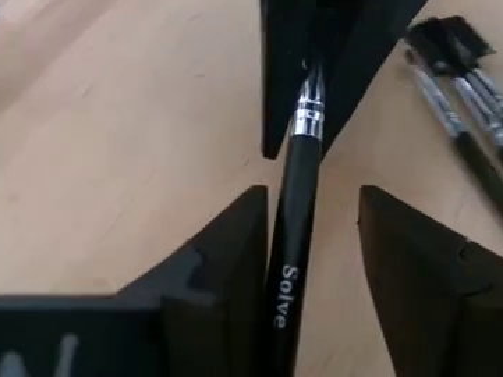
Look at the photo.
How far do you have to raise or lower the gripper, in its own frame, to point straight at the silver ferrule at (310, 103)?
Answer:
2.2 centimetres up
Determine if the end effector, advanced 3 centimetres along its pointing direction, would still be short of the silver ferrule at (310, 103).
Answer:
nope
